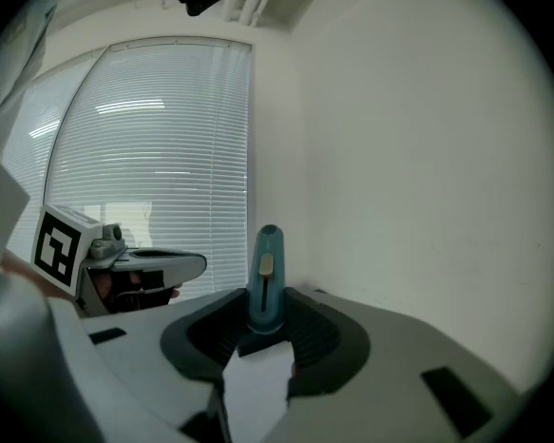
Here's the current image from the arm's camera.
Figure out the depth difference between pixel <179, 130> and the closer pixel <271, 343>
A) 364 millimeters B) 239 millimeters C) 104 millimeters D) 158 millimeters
D) 158 millimeters
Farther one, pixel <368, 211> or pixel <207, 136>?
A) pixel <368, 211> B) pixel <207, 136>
B) pixel <207, 136>
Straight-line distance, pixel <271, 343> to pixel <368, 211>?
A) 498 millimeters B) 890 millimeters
A) 498 millimeters
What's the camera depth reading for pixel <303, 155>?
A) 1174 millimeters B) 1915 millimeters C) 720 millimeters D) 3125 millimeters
C) 720 millimeters
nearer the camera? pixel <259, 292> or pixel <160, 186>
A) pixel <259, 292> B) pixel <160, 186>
A) pixel <259, 292>
